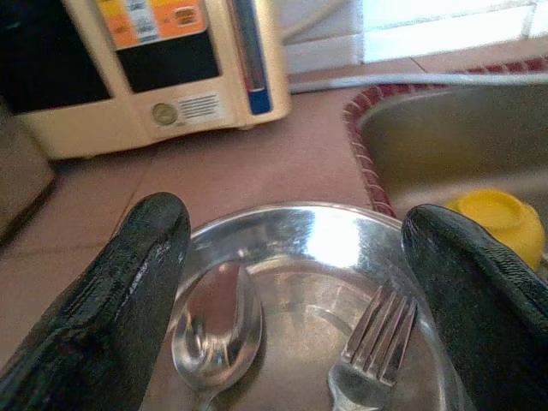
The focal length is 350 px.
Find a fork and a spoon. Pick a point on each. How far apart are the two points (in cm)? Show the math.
Fork: pixel (362, 376), depth ≈ 14.8 cm
Spoon: pixel (216, 342), depth ≈ 15.3 cm
Offset across the image ≈ 6.5 cm
Depth offset = 15.3 - 14.8 = 0.5 cm
Distance = sqrt(offset across the image^2 + depth offset^2) = sqrt(6.5^2 + 0.5^2) = 6.5 cm
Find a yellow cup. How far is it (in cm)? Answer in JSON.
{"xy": [510, 220], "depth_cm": 32.8}
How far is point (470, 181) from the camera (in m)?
0.420
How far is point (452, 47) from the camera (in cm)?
41.2
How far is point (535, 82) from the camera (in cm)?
33.9
